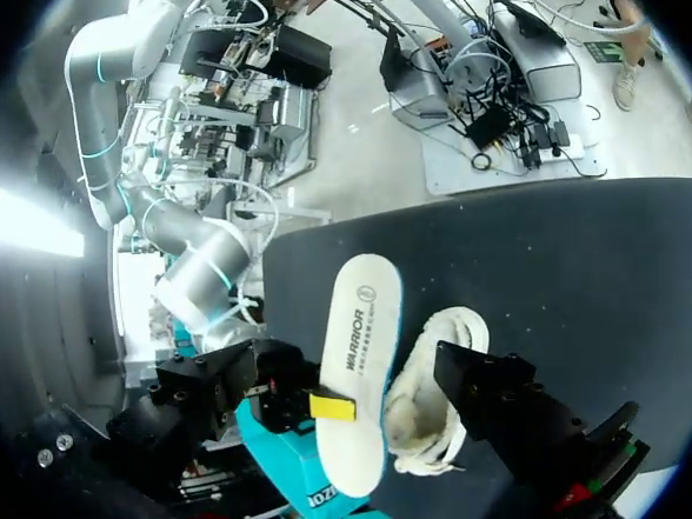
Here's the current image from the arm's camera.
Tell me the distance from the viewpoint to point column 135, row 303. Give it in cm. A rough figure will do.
338 centimetres
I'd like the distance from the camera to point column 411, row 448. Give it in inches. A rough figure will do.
8 inches
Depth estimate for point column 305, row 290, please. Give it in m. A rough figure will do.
0.54 metres
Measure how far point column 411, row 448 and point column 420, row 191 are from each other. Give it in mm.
1124 millimetres
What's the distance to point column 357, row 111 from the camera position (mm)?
1452 millimetres
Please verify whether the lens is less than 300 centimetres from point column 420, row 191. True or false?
true
